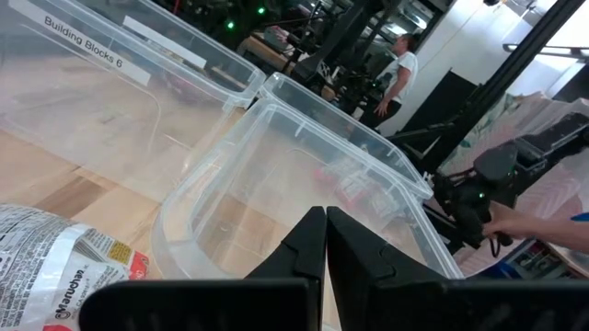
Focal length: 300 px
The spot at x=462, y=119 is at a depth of 0.699 meters.
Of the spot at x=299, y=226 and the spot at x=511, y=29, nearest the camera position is the spot at x=299, y=226.
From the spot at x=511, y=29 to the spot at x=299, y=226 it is 5.369 meters.
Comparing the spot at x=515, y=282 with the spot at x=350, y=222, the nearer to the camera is the spot at x=515, y=282.
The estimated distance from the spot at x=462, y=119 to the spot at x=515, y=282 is 0.769 meters.
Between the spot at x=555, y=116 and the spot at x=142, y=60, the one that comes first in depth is the spot at x=142, y=60.
